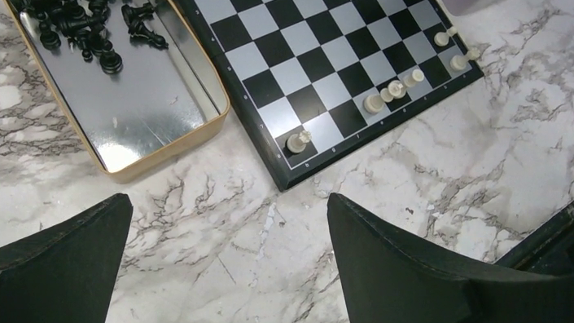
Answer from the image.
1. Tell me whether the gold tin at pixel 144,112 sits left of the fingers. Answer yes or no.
yes
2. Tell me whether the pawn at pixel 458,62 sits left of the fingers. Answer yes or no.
no
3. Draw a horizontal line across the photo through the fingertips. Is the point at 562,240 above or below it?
below
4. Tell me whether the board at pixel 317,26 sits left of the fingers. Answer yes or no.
no
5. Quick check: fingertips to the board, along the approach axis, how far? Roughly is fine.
around 26 cm
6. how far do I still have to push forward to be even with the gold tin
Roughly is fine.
around 16 cm
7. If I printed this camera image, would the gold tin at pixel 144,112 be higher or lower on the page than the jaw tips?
higher
